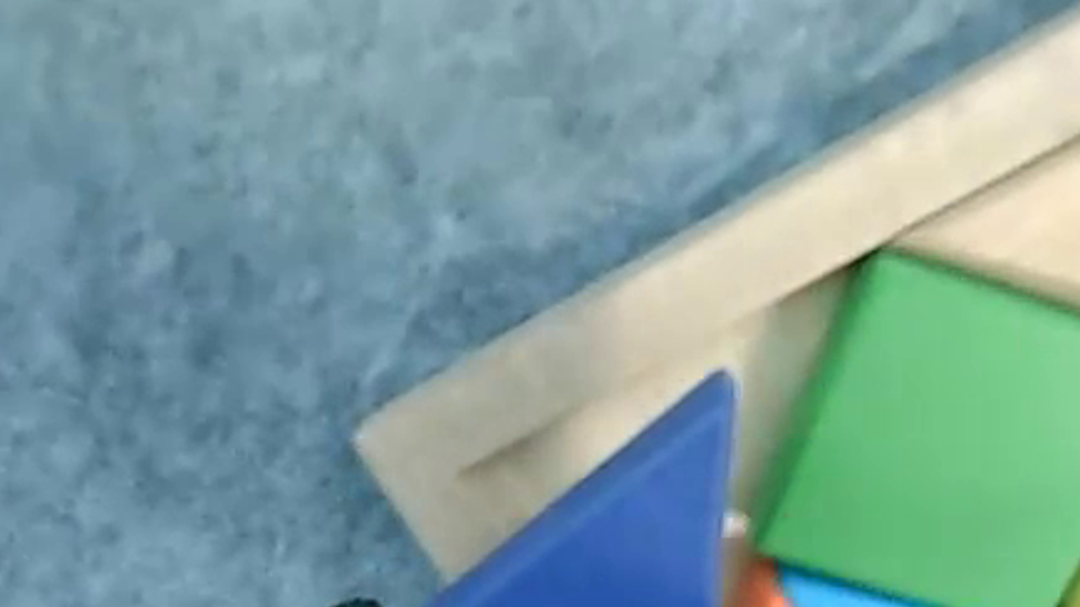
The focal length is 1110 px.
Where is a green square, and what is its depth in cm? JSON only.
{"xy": [977, 419], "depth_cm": 12.0}
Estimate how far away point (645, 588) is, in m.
0.110
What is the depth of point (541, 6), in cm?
11.7
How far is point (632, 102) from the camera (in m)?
0.120
